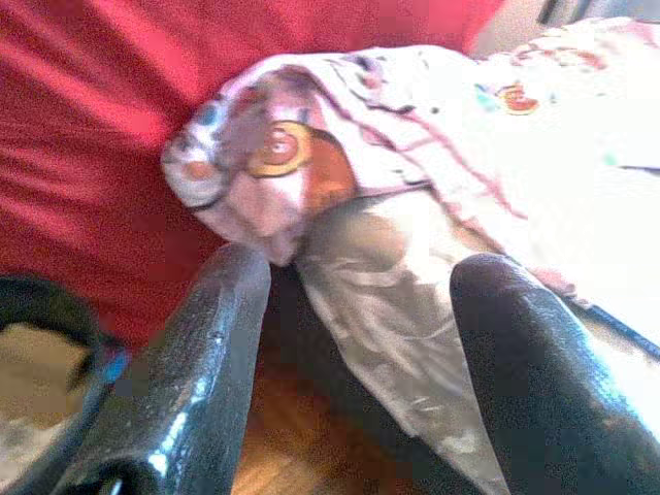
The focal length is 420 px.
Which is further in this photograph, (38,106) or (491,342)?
(38,106)

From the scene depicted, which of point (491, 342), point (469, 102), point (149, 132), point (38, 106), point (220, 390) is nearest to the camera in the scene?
point (220, 390)

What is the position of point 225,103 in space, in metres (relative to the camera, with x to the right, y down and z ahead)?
(-0.125, -0.163, 0.468)

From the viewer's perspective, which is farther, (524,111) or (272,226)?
(524,111)

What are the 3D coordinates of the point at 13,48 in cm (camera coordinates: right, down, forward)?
(-25.0, -15.4, 31.8)

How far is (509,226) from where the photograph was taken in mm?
418

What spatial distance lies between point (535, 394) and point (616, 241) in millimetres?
461

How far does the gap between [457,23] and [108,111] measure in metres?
0.553

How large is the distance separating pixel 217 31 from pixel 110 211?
0.233 metres

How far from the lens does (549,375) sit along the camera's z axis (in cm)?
6.3

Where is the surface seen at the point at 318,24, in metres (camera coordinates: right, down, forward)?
(-0.023, -0.286, 0.528)

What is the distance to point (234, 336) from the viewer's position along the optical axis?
0.069 m

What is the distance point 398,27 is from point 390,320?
0.436 m

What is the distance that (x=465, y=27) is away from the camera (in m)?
0.693

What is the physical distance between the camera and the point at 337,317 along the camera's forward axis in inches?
20.91

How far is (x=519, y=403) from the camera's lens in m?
0.070

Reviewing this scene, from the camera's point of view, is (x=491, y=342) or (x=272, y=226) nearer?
(x=491, y=342)

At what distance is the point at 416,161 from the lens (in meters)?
0.451

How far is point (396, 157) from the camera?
45.0cm

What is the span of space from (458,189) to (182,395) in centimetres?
42.5

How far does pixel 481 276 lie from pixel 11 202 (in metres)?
0.477

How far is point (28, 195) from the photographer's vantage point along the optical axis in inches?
16.13

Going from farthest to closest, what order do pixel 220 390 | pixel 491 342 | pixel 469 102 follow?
1. pixel 469 102
2. pixel 491 342
3. pixel 220 390
